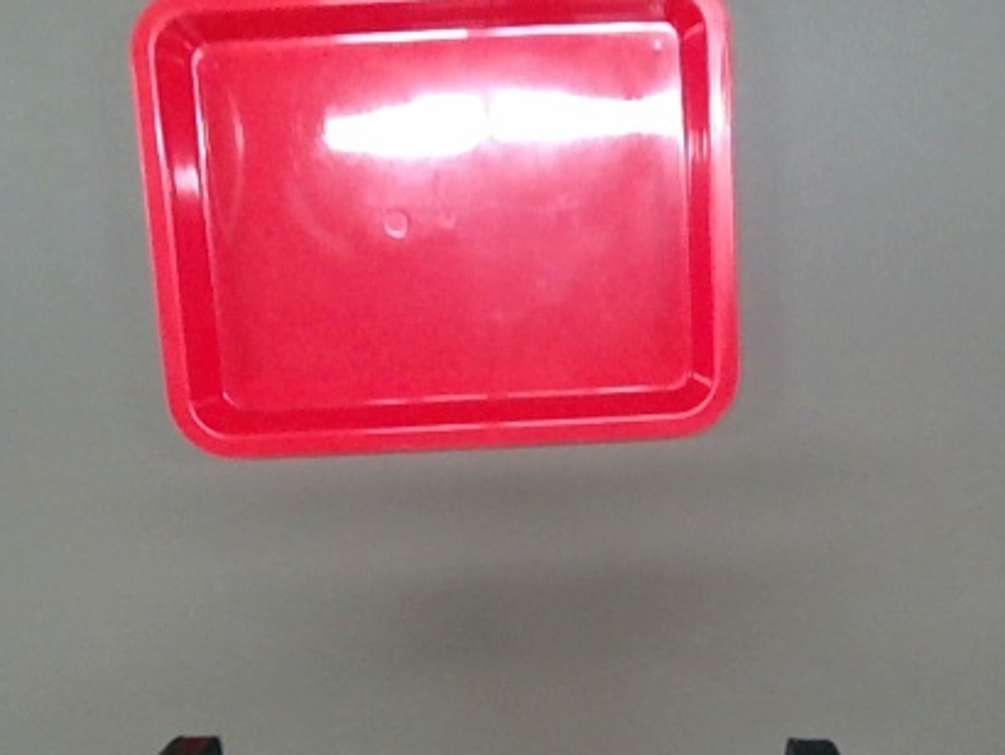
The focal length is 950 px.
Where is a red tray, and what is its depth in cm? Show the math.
Position in the image: (442, 194)
Endpoints: (150, 225), (731, 197)
Apparent size = sqrt((731 - 150)^2 + (225 - 197)^2) = 582 px
True size ≈ 32.7 cm
Distance = focal length * true size / apparent size = 950 * 32.7 / 582 = 53.4 cm
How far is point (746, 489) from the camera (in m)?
0.589
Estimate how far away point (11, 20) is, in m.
0.541
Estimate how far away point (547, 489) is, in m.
0.587
